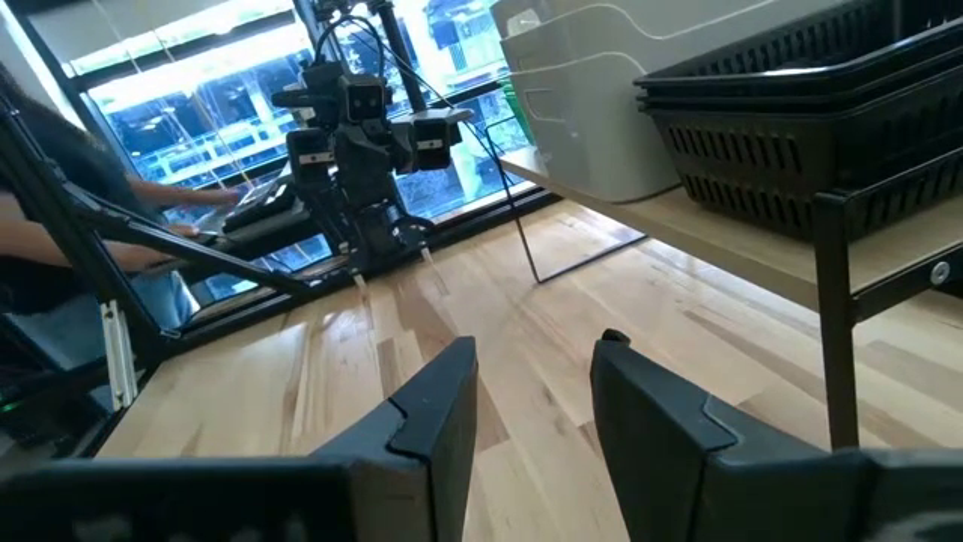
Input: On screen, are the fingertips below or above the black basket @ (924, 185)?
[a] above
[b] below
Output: b
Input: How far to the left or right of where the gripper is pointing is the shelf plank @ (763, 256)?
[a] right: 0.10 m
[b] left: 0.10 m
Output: a
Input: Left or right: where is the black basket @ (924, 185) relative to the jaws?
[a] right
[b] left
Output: a
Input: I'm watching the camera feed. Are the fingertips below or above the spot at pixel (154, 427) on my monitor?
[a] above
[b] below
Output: a
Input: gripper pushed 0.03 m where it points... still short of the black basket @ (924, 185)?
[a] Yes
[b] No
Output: a
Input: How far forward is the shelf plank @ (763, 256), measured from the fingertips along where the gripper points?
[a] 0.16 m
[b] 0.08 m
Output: b
